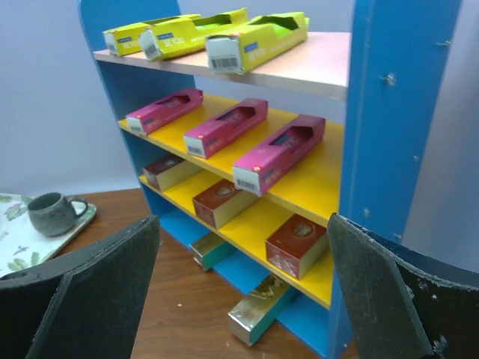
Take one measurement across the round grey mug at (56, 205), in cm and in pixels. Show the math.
Real size ≈ 10.8 cm
Endpoints: (52, 192), (65, 231)
Apparent size = √((65 - 52)² + (231 - 192)²) = 41 px
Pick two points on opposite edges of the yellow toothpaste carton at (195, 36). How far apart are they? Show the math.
Real size ≈ 3.8 cm
Endpoints: (191, 18), (198, 50)
Apparent size = √((198 - 191)² + (50 - 18)²) = 33 px
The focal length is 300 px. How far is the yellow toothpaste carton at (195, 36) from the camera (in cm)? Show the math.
Distance from the camera = focal length · real size / apparent size = 300 · 3.8 / 33 = 34.5 cm
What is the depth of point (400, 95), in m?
0.25
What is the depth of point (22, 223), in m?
0.79
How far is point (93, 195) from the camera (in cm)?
88.2
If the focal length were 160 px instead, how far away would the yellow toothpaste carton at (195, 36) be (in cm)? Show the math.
Distance from the camera = focal length · real size / apparent size = 160 · 3.8 / 33 = 18.4 cm
